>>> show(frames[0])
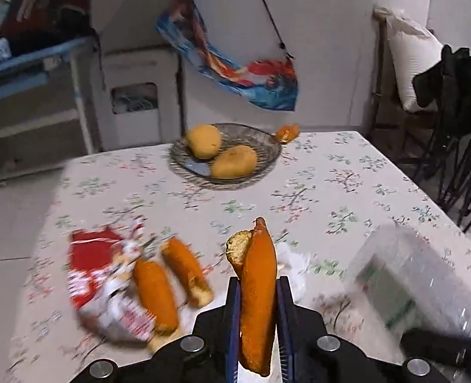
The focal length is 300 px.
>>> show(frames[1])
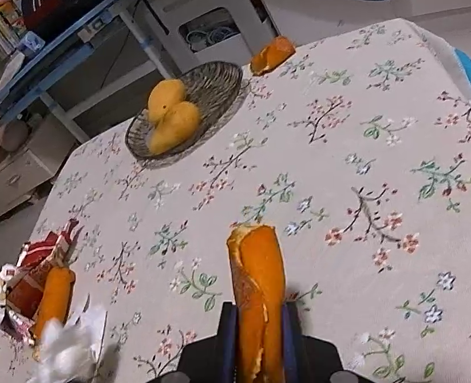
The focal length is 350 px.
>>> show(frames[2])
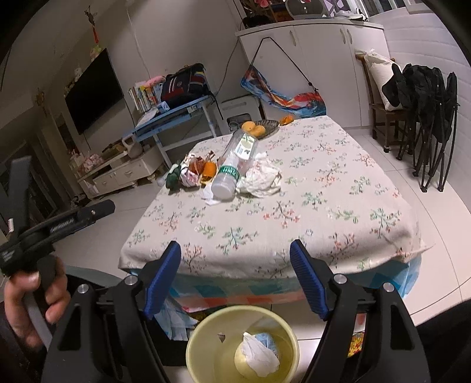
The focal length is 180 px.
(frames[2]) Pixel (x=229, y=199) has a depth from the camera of 12.4 inches.
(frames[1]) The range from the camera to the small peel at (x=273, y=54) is 13.8 inches.
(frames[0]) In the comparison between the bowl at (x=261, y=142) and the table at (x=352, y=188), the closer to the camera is the table.
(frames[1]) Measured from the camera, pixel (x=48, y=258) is 11.6 inches away.
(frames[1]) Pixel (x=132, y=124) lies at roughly 16.0 inches from the camera.
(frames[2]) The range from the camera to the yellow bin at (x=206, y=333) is 12.0 inches.
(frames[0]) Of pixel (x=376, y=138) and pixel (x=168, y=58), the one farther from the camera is pixel (x=376, y=138).
